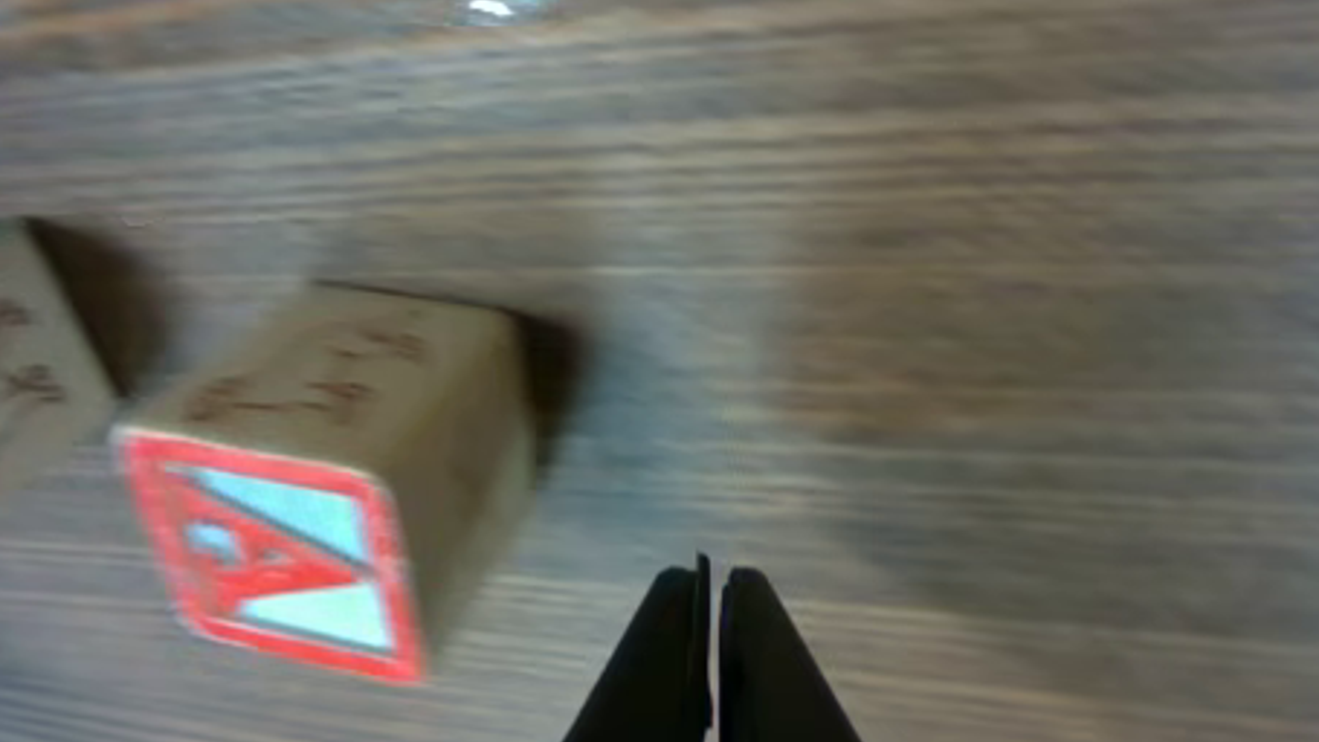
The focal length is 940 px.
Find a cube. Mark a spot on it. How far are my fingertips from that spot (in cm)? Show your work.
Where the fingertips would meet: pixel (711, 611), depth ≈ 9.5 cm
Cube: pixel (326, 459), depth ≈ 8.8 cm
Forward = object depth − fingertip depth = 8.8 − 9.5 = -0.7 cm
Right of the fingertips ≈ -3.6 cm
Down from the fingertips ≈ -1.7 cm
Total distance = √(forward² + right² + down²) = √((-0.7)² + (-3.6)² + (-1.7)²) = 4.0 cm
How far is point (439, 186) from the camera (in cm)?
10.5
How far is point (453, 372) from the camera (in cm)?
10.1
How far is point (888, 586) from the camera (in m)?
0.116
